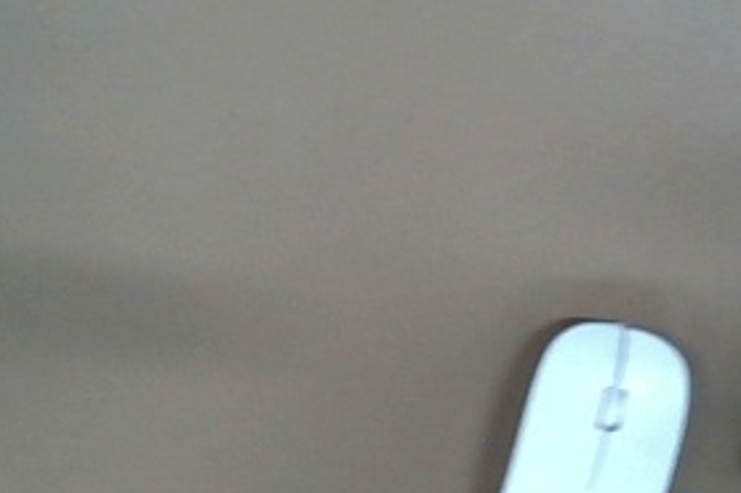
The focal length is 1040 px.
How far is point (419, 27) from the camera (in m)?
0.34
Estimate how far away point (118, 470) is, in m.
0.37
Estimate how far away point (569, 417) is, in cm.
35.9
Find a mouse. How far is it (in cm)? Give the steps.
Position in the image: (601, 425)
Opposite edges: (516, 445), (667, 487)
Size in pixels = √((667 − 516)² + (487 − 445)²) = 157 px
Real size ≈ 5.7 cm
Distance = focal length × real size / size in pixels = 1040 × 5.7 / 157 = 37.8 cm
